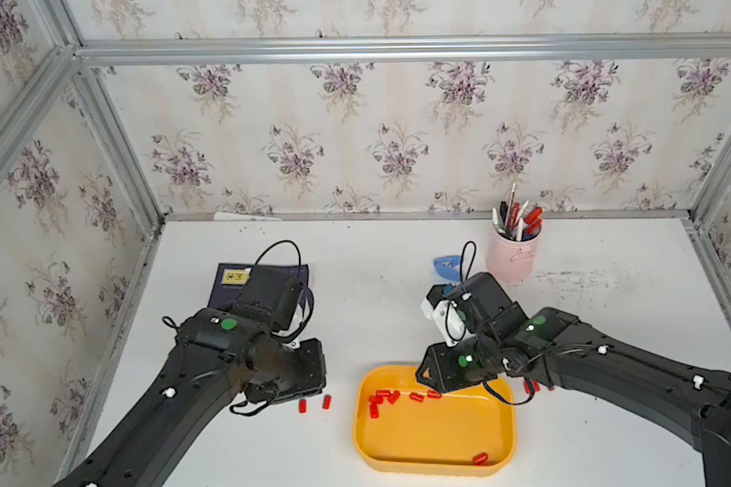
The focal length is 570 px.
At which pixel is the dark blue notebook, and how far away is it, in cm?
(230, 278), 109.6 cm
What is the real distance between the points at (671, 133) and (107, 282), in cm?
113.2
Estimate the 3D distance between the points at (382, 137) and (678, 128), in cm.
57.5
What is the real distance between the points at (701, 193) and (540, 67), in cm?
48.0
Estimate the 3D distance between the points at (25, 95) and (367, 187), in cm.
60.5
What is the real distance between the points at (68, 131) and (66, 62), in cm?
13.4
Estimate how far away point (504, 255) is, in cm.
105.7
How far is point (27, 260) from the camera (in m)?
0.878
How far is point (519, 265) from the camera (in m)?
1.065
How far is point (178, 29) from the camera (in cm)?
95.3
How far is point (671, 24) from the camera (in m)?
0.971
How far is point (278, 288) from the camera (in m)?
0.651
